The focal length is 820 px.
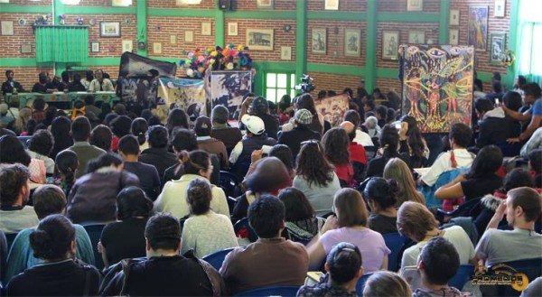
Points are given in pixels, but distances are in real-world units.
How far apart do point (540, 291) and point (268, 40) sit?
16.9 m

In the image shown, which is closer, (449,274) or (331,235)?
(449,274)

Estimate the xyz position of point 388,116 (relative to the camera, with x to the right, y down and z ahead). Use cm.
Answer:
(173, -47, 1213)

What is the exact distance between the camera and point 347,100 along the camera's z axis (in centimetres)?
1231

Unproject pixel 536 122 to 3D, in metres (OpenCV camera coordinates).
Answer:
(3.22, -0.32, 10.02)

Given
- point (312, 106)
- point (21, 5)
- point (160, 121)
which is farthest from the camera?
point (21, 5)

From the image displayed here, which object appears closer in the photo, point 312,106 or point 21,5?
point 312,106

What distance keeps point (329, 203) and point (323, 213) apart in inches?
4.6

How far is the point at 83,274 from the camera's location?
14.4 ft

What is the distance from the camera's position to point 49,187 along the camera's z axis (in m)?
5.40

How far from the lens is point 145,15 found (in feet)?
71.6

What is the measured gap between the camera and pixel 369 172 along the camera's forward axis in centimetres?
778

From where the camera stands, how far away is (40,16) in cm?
2075

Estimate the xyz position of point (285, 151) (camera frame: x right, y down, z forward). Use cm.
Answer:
(13, 2, 711)

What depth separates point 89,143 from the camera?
802 centimetres

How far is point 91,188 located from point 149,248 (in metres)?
1.92

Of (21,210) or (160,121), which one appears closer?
(21,210)

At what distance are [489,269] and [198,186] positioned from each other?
76.2 inches

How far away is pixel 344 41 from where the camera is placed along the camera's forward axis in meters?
19.2

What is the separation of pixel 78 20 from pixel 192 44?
299cm

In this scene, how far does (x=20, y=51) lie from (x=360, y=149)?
14.4 metres

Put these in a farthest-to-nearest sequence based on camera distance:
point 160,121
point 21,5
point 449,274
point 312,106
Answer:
point 21,5 > point 160,121 > point 312,106 > point 449,274

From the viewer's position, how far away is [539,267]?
5113 millimetres
